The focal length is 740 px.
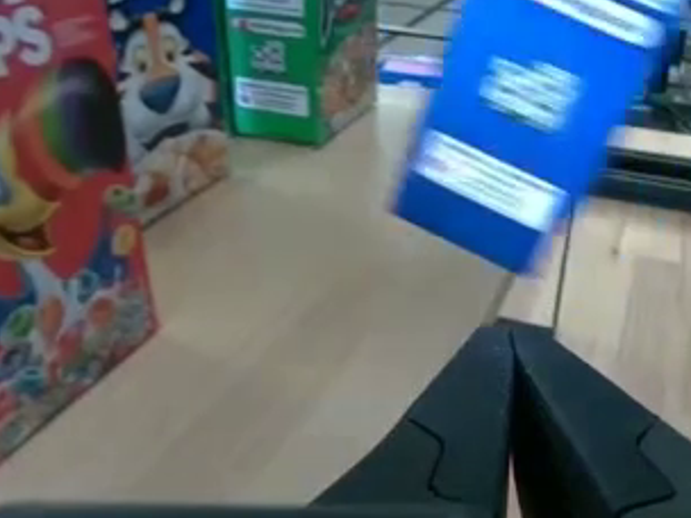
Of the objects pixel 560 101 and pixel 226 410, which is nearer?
pixel 560 101

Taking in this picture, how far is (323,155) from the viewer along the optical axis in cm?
33.8

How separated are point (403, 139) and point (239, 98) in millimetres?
78

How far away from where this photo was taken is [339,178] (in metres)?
0.319

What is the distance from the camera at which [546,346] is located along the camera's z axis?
0.094 meters

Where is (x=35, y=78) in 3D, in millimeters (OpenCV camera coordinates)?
(-65, -39, 165)

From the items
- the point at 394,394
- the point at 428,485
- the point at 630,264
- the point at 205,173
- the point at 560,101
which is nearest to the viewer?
the point at 428,485

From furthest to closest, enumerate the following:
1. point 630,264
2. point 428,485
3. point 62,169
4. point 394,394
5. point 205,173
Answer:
1. point 630,264
2. point 205,173
3. point 394,394
4. point 62,169
5. point 428,485

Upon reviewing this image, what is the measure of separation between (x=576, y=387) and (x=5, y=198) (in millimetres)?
132

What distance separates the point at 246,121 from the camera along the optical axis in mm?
353

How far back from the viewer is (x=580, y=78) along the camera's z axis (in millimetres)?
152

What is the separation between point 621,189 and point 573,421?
59.8 cm

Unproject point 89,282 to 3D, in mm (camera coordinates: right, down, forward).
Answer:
(-63, 6, 196)

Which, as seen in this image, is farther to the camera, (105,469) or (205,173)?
(205,173)

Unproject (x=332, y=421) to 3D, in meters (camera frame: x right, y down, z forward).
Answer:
(-0.002, 0.041, 0.191)

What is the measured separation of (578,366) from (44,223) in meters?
0.134

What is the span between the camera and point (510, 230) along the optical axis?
161mm

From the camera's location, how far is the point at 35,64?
165mm

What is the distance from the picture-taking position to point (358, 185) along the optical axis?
312 millimetres

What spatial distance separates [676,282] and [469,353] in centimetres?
46.7

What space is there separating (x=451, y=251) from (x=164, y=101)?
117mm

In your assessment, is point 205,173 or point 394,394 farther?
point 205,173

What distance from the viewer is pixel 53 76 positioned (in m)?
0.170
